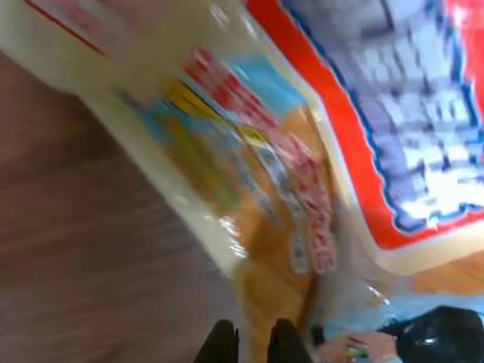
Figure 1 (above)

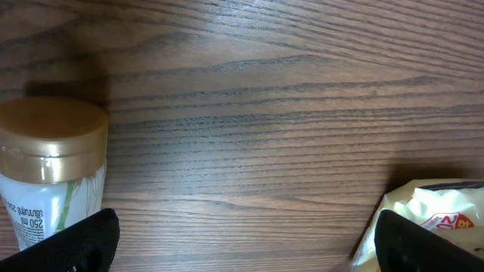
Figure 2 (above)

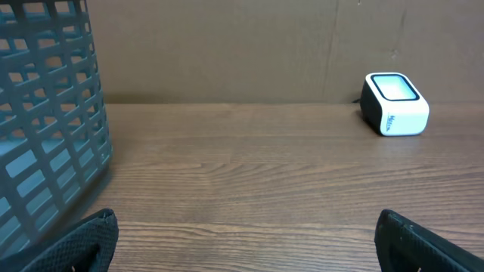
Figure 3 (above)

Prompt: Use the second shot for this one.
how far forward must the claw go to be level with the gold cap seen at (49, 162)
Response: ~0.024 metres

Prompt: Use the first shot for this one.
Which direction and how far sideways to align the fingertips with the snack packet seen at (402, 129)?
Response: right 0.046 metres

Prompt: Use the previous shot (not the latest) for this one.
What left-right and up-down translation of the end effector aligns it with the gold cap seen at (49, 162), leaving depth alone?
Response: left 0.087 metres and up 0.013 metres

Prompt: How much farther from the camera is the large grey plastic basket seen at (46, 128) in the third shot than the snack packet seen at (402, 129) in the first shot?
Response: 0.119 metres

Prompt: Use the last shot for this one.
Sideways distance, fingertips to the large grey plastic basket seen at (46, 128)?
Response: left 0.188 metres

